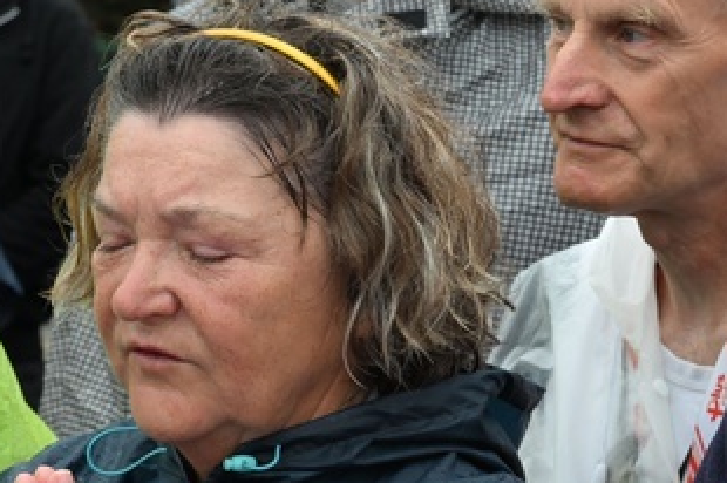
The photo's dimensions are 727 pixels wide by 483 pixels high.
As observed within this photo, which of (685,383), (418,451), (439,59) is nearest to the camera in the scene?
(418,451)

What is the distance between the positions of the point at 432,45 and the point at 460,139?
4.02 feet

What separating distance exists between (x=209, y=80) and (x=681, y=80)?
0.81 meters

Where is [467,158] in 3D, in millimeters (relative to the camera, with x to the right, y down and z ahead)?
(138, -110, 2918)

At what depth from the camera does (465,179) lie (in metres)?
2.79

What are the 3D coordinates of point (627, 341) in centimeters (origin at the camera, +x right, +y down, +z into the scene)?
(39, 15, 322)

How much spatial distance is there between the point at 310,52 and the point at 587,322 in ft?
2.46

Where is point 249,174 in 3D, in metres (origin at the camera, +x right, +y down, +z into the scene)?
(-0.13, -0.08, 2.60)

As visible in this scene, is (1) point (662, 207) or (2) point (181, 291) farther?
(1) point (662, 207)

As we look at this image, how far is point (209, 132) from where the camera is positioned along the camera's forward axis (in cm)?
262

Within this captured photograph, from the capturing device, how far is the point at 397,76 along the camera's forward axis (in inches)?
109

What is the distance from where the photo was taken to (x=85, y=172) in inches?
114

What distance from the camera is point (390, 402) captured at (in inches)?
101

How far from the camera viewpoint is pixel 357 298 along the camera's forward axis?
8.65 ft

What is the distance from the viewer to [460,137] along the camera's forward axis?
113 inches

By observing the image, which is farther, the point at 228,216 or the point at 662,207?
the point at 662,207

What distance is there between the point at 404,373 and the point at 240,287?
228 mm

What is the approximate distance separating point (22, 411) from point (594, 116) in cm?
100

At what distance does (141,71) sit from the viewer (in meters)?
2.72

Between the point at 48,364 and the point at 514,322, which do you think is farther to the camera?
the point at 48,364

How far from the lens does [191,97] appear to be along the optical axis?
266cm

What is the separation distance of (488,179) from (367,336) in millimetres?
1317

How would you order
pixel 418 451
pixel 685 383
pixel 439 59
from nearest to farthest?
pixel 418 451, pixel 685 383, pixel 439 59
